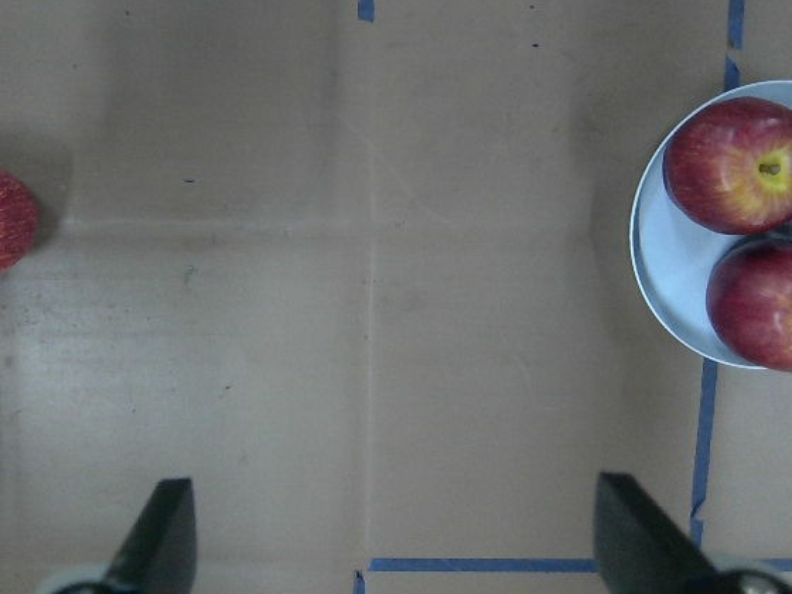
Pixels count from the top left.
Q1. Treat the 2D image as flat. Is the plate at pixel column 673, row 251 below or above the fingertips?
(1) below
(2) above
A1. (2) above

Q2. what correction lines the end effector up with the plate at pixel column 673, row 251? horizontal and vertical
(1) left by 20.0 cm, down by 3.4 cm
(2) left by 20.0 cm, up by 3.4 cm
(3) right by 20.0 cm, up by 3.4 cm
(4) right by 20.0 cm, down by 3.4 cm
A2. (3) right by 20.0 cm, up by 3.4 cm

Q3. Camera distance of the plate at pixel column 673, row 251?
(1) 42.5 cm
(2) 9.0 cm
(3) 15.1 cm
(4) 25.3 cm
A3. (1) 42.5 cm

